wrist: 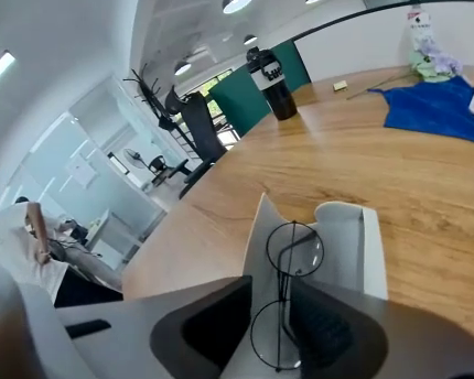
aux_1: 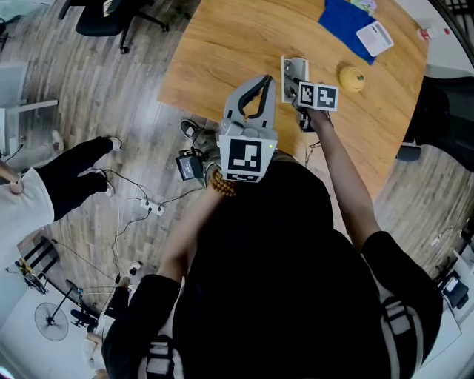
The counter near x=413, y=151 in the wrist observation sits 0.4 ft from the camera.
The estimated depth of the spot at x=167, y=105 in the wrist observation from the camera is 4.0 ft.
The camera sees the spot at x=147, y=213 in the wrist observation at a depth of 9.5 ft.
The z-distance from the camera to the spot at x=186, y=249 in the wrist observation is 0.9 ft.
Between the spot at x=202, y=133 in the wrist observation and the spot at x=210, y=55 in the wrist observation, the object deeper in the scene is the spot at x=210, y=55 in the wrist observation.
